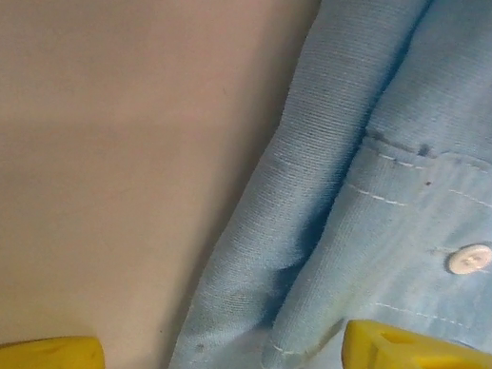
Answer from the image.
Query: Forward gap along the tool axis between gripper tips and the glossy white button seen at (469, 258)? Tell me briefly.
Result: Approximately 1.7 cm.
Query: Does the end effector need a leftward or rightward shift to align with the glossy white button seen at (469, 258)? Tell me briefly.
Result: I'm going with right.
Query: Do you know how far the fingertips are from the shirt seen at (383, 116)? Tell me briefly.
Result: Around 6.4 cm, I'd say.
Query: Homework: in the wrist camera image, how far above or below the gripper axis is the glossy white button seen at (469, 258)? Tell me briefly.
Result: 1.3 cm up relative to the gripper axis.
